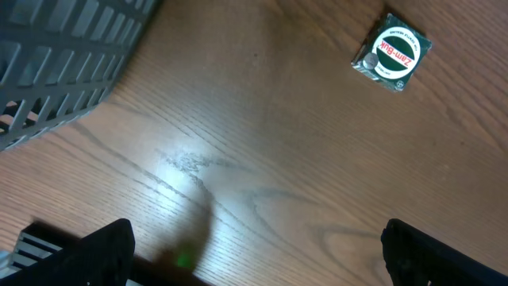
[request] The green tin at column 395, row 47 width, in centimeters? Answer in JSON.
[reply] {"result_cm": 6.5}
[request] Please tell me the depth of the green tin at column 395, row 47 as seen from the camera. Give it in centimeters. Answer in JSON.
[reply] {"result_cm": 28.6}
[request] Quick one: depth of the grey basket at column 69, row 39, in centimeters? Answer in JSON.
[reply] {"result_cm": 15.9}
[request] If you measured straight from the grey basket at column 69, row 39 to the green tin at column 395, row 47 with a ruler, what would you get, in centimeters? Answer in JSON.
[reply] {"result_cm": 30.4}
